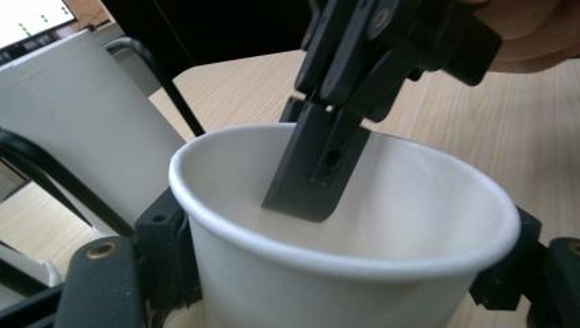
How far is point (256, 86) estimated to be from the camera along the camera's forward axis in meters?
0.412

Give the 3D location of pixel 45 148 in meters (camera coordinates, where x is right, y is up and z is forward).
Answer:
(-0.106, 0.007, 0.128)

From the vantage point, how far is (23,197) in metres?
0.390

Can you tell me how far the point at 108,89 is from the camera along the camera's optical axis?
5.40 inches

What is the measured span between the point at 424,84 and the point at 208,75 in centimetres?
37.8

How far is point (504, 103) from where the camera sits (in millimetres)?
223

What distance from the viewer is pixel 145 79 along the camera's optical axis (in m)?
1.583

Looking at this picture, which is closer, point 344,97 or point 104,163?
point 344,97

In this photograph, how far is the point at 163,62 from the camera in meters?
1.341

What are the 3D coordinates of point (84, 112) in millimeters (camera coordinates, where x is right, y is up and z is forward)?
(-91, 23, 129)

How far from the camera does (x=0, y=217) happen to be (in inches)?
14.39

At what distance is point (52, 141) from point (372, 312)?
0.145 m

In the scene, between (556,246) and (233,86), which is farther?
(233,86)

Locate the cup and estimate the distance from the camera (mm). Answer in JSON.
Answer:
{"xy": [328, 272], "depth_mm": 43}

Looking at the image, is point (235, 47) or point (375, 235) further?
point (235, 47)

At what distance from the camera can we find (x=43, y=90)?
120 mm

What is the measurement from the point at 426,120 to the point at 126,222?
22.0cm

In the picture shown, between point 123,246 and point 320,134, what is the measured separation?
5.5cm
